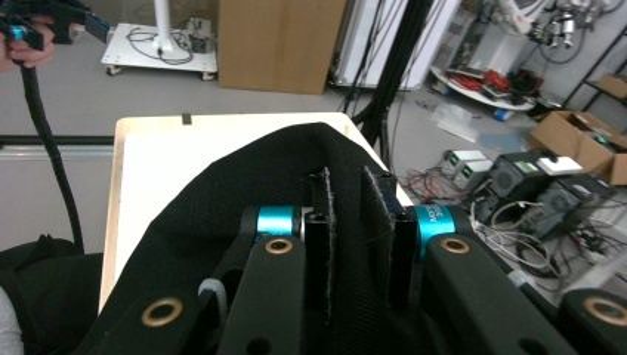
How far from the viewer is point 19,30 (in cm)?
37.6

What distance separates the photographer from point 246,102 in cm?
208.6

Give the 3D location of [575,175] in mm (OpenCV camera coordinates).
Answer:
(1287, -8, 1565)

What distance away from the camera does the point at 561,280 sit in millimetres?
1480

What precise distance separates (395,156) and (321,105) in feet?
2.084

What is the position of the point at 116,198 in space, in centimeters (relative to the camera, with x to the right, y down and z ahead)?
(-34.1, 3.8, 55.2)

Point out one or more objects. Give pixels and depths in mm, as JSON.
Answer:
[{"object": "black fabric", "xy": [222, 200], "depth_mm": 119}]

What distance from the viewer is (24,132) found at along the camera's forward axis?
1.484 meters

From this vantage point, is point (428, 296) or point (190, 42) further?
point (190, 42)

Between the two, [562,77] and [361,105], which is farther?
[562,77]

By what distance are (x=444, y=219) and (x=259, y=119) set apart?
77.8 centimetres

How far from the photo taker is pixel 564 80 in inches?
111.38

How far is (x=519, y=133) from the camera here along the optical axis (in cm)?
262.8

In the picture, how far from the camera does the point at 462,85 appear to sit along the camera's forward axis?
2797 mm

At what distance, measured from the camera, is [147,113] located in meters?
1.785

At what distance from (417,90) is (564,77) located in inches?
51.18

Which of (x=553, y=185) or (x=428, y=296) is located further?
(x=553, y=185)

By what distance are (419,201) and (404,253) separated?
5.752 ft
